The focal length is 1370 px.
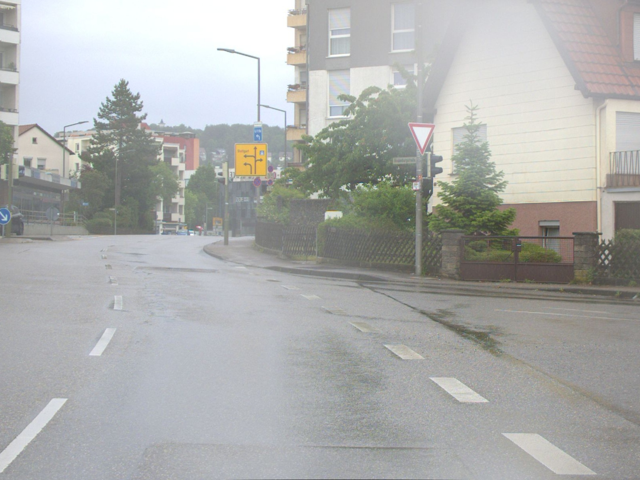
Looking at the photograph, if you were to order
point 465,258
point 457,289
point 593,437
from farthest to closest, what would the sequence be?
1. point 465,258
2. point 457,289
3. point 593,437

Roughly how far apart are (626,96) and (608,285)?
6232 millimetres

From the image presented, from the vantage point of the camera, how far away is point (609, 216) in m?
32.5

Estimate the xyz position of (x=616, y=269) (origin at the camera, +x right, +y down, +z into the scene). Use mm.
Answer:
(6171, 600, 28485)

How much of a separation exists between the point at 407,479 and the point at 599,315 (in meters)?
12.7

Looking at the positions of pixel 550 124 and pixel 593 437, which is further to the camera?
pixel 550 124

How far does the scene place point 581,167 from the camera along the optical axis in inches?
1313

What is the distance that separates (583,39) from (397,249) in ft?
22.3

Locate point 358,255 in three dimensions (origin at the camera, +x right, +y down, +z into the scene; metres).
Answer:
(0.98, 0.40, 34.65)

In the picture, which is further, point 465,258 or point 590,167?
point 590,167

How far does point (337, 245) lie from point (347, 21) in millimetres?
30671

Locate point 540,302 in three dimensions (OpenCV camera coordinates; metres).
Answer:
(3.75, 1.06, 23.30)

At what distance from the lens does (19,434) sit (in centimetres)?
901

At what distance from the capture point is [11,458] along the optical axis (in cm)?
837

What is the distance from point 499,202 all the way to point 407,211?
4715 mm

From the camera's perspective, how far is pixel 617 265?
3251cm

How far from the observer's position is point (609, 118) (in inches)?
1283

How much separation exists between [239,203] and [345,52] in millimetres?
16053

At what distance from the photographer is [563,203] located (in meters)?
33.9

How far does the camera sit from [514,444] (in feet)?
30.0

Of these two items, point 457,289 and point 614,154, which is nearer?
point 457,289

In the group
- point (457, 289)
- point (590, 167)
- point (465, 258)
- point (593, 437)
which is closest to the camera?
point (593, 437)

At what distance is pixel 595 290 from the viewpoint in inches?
1052
